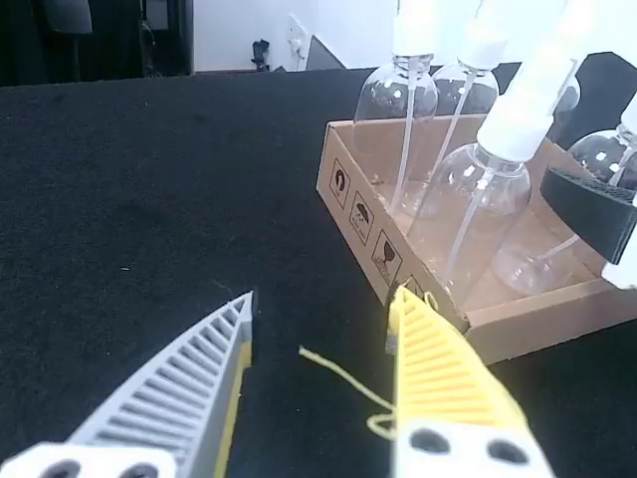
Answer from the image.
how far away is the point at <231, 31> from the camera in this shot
roughly 1583 mm
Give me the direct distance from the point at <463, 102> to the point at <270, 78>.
roughly 203 mm
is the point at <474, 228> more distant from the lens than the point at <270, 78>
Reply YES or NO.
NO
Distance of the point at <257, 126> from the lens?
roughly 353 mm
